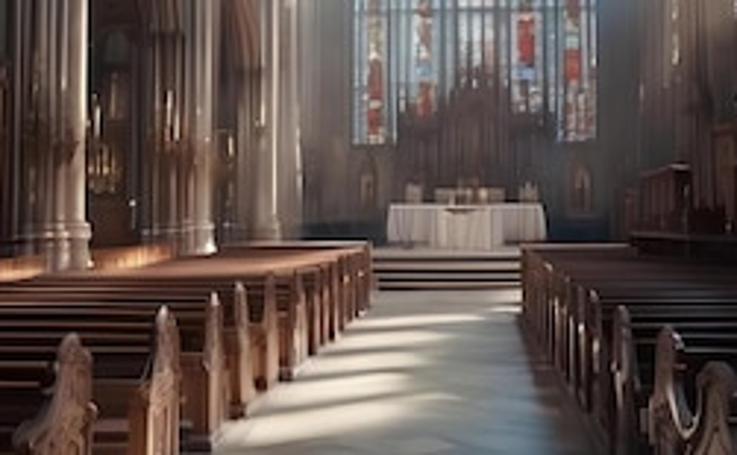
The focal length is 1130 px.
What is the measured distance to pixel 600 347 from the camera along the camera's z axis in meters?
7.17

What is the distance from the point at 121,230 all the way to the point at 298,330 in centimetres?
1269

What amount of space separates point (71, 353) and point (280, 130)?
2404 centimetres

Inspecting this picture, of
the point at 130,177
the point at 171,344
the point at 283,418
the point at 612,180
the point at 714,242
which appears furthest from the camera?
the point at 612,180

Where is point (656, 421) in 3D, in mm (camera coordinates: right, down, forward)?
(1271, 843, 5095)

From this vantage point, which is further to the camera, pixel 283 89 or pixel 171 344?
pixel 283 89

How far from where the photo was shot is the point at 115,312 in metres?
7.60

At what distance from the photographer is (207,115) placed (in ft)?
72.8

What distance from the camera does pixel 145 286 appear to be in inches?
394

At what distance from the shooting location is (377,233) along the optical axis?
32.2m

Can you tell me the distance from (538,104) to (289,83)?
732cm

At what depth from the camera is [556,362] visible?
10.6 metres

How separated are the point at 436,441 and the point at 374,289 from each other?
13.3 meters

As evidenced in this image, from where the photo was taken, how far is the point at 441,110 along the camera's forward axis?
31.2 m

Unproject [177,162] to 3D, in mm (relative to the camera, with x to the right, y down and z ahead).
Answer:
(-3519, -1219, 20992)

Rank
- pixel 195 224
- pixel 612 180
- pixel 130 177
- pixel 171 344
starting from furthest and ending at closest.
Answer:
pixel 612 180 → pixel 130 177 → pixel 195 224 → pixel 171 344

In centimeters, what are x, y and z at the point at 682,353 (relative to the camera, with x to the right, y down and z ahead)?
(136, 54, 497)

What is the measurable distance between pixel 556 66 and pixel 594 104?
1560 mm

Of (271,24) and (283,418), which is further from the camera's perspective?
(271,24)

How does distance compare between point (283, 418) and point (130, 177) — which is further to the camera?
point (130, 177)

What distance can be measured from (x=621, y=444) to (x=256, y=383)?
12.9ft

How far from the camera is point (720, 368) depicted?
3742 millimetres

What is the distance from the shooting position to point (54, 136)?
50.4ft
